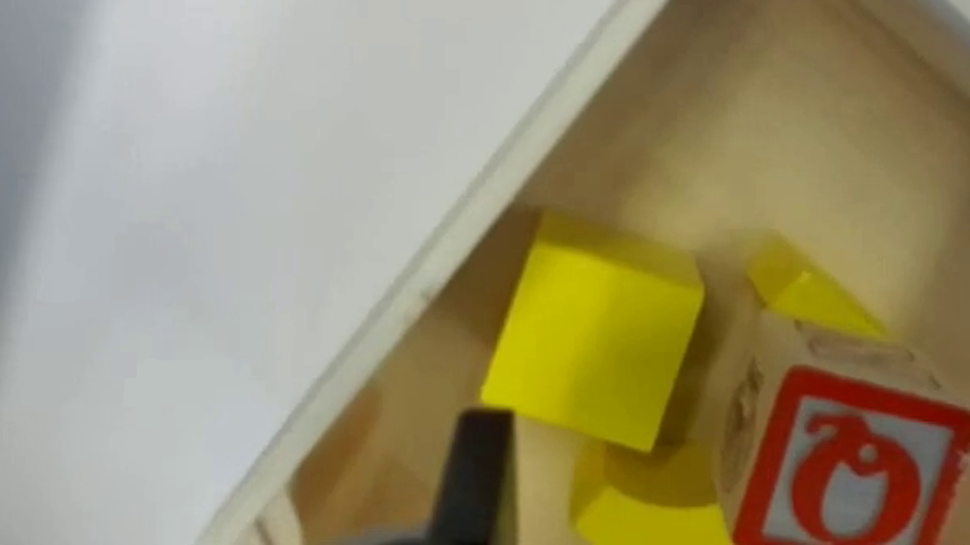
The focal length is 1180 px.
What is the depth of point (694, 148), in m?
0.212
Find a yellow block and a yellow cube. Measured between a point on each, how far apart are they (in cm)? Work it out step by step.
Yellow block: pixel (604, 311), depth: about 17.2 cm
Yellow cube: pixel (803, 295), depth: about 18.6 cm
Difference across the image: about 3.1 cm
Depth difference = 18.6 - 17.2 = 1.4 cm
Total distance = sqrt(difference across the image^2 + depth difference^2) = sqrt(3.1^2 + 1.4^2) = 3.4 cm
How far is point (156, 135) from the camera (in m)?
0.210
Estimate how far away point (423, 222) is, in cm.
21.5
